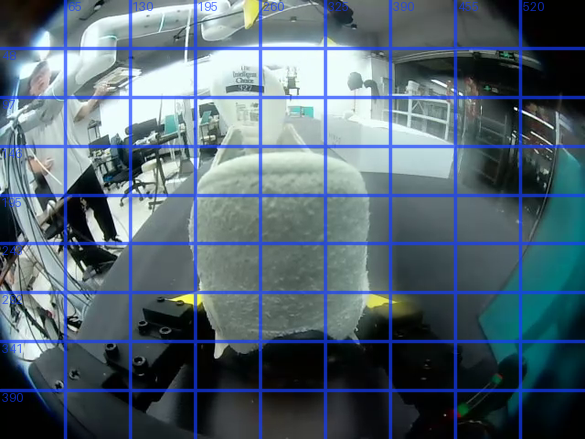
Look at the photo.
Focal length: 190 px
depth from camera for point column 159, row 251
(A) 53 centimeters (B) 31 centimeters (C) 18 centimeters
C
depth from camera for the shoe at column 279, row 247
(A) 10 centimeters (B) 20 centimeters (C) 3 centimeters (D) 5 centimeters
D
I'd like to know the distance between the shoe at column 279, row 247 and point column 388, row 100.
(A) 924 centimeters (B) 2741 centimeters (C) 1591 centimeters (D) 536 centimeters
D
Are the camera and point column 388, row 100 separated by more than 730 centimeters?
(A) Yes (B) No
B
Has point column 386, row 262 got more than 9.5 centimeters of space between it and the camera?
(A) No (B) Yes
B
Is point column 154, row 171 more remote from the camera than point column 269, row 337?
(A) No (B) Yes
B
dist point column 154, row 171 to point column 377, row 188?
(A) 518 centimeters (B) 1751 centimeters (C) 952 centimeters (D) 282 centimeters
D
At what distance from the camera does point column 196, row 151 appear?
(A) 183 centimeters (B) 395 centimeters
A
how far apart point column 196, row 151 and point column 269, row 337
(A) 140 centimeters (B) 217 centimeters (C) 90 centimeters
B
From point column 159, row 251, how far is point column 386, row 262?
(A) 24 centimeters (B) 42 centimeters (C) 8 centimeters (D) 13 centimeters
A
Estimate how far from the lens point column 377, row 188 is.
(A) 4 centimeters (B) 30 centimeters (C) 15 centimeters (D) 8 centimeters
B
